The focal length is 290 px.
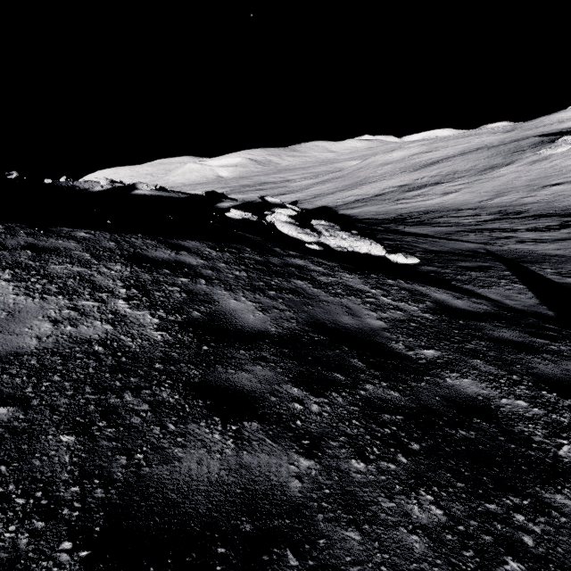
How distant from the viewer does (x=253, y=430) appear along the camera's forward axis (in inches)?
86.0

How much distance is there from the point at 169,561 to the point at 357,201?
40353 mm

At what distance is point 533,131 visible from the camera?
54.3 metres

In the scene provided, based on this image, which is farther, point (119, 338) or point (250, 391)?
point (119, 338)

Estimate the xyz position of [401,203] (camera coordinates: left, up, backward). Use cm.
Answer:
(-1204, 851, -2975)

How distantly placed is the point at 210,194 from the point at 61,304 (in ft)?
90.2

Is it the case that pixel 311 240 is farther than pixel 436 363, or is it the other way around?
pixel 311 240

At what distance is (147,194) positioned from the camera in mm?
25484

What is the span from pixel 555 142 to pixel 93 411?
1797 inches

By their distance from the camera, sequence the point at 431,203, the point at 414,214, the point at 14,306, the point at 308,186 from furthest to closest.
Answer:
the point at 308,186, the point at 431,203, the point at 414,214, the point at 14,306

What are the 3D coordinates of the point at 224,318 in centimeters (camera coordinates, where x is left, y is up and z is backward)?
(80, -44, -373)

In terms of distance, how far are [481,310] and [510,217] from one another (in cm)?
1499

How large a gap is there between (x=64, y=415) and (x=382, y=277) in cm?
586

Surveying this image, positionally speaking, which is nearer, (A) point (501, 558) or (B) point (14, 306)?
(A) point (501, 558)

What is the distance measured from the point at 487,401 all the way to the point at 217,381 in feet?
9.17

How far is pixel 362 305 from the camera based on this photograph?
5.00 meters

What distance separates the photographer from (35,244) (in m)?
4.49

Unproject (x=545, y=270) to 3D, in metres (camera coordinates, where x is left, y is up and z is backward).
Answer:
(-7.37, 0.42, -8.09)

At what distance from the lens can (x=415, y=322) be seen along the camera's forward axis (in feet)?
15.4

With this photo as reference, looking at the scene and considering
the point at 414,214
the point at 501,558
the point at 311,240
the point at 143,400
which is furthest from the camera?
the point at 414,214

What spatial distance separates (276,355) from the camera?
10.5 feet

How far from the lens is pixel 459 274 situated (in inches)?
311

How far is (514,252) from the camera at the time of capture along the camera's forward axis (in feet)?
35.1
